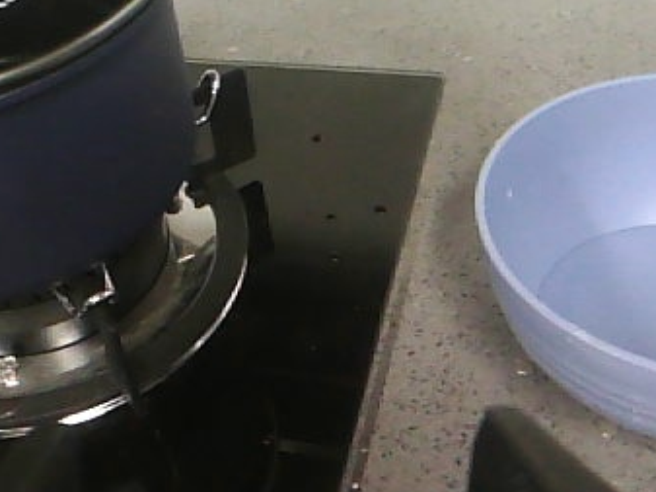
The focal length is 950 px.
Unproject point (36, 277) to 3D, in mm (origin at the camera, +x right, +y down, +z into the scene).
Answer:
(-96, 10, 311)

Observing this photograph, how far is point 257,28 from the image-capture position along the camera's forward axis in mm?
557

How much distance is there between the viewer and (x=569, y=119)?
1.179ft

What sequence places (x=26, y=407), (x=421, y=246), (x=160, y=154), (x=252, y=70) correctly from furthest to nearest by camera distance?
(x=252, y=70), (x=421, y=246), (x=26, y=407), (x=160, y=154)

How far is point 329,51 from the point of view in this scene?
53.3cm

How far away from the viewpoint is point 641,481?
325 mm

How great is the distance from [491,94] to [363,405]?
202 mm

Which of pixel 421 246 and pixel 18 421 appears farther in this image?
pixel 421 246

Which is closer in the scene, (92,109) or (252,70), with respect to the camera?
(92,109)

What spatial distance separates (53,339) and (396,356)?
0.437 ft

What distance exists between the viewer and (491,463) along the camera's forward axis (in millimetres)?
108

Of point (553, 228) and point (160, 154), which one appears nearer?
point (160, 154)

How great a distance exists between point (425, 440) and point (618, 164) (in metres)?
0.13

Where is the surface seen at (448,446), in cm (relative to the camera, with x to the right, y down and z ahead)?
(4.2, 7.1, 34.1)

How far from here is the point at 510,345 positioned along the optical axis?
37.1 centimetres

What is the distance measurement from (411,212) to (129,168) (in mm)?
156

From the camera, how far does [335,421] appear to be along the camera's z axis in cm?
34.7

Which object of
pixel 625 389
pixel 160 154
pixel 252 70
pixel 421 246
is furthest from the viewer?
pixel 252 70

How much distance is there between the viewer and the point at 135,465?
1.113ft

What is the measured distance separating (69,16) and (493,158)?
0.496 feet

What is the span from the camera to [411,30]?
21.23 inches

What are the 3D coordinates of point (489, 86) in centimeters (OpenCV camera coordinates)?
(8.3, -8.2, 49.4)

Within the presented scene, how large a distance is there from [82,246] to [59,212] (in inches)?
0.69
